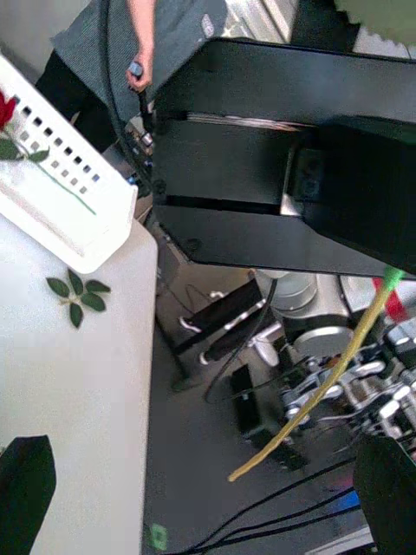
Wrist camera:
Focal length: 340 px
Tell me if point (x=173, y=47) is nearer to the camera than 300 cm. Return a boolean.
True
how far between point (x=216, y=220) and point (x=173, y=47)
~1472 mm.
